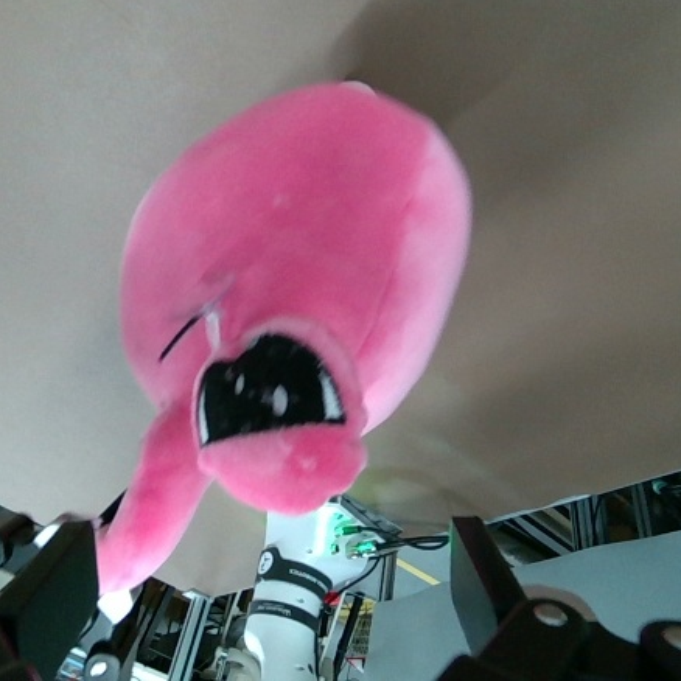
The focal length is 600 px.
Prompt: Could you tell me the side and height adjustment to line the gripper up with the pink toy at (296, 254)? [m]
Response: right: 0.004, then up: 0.073

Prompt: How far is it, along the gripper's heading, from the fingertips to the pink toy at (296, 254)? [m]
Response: 0.084

